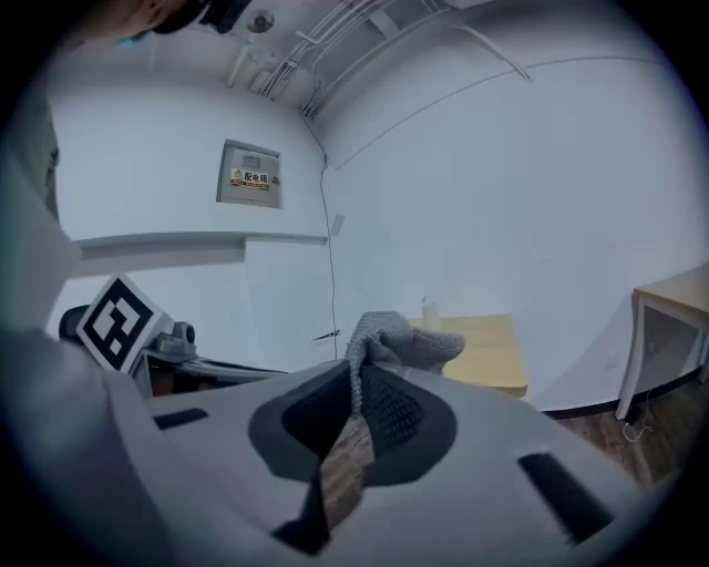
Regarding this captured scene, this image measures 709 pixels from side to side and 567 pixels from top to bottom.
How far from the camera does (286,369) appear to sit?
100.7cm

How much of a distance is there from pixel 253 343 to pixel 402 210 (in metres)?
1.285

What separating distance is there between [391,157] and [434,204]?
0.496 meters

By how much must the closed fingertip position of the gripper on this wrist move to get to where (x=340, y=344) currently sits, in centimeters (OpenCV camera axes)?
(-11.0, 45.0, 110.9)

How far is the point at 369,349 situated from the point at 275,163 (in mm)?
1583

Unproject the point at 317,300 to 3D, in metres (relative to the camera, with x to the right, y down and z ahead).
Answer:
(-0.303, 0.171, 1.284)

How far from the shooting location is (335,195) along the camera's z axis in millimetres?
1373

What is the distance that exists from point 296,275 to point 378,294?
620 millimetres

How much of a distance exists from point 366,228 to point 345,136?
97.1 centimetres

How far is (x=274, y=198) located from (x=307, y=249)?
0.468 metres

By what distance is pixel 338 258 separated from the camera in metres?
1.449

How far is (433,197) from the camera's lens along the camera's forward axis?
888 millimetres

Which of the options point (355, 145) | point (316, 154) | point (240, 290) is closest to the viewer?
point (240, 290)

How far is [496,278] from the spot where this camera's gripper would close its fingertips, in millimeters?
952

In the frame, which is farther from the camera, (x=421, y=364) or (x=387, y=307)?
(x=387, y=307)

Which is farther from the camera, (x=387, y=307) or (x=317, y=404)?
(x=387, y=307)

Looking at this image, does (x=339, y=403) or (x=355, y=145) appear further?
(x=355, y=145)

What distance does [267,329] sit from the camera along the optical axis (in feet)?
3.193

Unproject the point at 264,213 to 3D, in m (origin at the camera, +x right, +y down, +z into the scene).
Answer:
(-0.619, -0.444, 1.004)

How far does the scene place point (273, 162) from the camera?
44.21 inches

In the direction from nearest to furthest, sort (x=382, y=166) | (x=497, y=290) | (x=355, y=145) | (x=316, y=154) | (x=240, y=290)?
(x=497, y=290)
(x=240, y=290)
(x=382, y=166)
(x=355, y=145)
(x=316, y=154)

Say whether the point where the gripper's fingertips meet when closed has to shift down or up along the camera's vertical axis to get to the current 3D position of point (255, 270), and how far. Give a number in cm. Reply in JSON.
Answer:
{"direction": "up", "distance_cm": 10.4}

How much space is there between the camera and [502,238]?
675mm

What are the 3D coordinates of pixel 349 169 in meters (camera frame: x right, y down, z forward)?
(-0.056, -0.944, 1.298)

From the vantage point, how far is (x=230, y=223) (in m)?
0.836

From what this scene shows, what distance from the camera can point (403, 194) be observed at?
101.1cm

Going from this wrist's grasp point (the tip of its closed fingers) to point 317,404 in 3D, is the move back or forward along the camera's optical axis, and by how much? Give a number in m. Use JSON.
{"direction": "back", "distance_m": 0.038}
